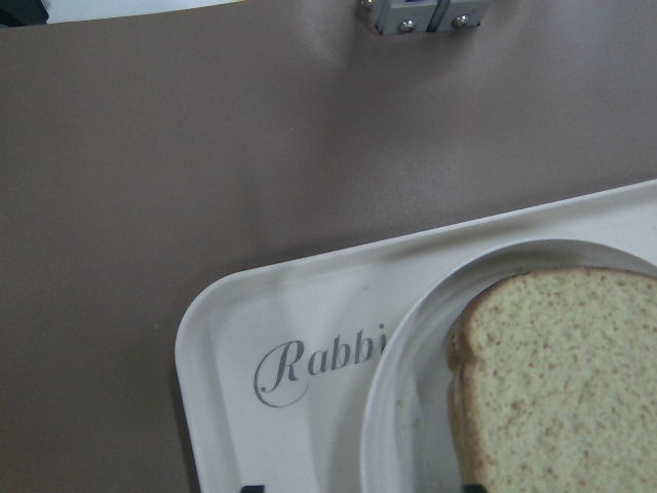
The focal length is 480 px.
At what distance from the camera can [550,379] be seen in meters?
0.191

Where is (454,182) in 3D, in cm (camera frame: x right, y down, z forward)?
(6.8, -3.7, 26.1)

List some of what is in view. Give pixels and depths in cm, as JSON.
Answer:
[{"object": "sandwich", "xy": [566, 371], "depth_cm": 19.2}, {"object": "tray", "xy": [236, 329], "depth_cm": 22.2}, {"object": "plate", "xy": [412, 402], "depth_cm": 22.5}]

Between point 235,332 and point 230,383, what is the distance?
23mm

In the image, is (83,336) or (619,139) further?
(619,139)

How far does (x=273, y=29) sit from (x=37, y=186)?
149mm

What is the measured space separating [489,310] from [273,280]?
0.098 meters

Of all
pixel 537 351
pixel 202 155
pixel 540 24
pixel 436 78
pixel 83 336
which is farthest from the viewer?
pixel 540 24

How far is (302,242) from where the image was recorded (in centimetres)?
24.1

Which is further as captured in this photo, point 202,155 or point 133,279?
point 202,155

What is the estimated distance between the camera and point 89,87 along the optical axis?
24.6cm

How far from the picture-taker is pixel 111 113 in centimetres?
24.4

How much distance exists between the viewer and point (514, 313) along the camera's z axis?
7.85 inches

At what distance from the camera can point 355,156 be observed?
25.7 cm

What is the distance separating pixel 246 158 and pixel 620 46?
0.248 metres

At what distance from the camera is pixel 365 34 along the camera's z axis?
0.278 m

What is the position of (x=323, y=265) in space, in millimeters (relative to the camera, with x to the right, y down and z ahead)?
(-3, 8, 233)

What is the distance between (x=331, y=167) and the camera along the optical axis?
9.97 inches
